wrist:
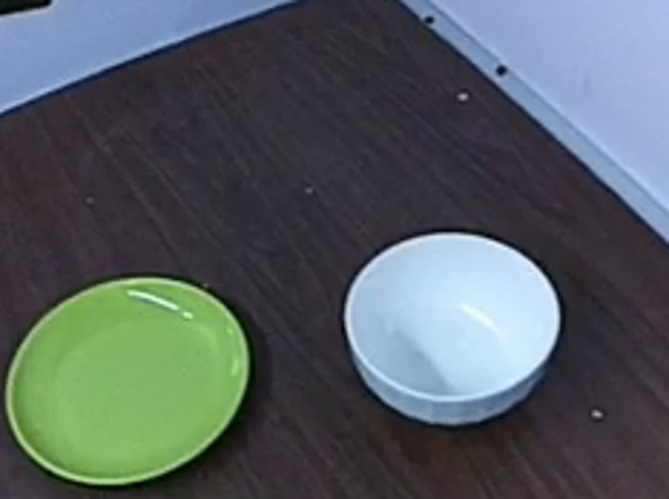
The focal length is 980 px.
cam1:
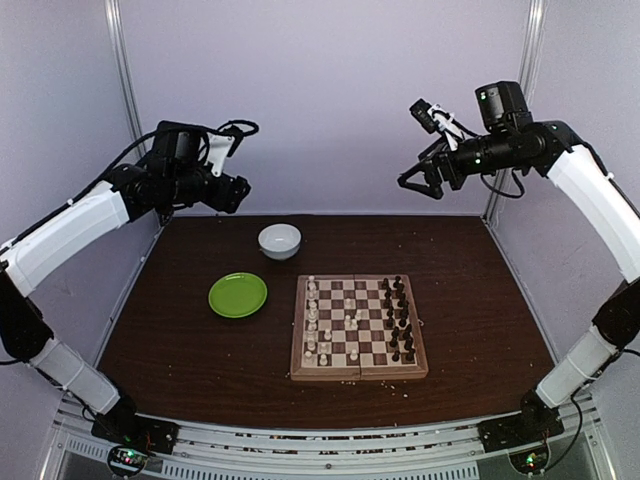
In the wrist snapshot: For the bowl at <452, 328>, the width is 120 mm.
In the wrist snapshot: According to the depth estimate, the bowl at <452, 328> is 584 mm from the camera.
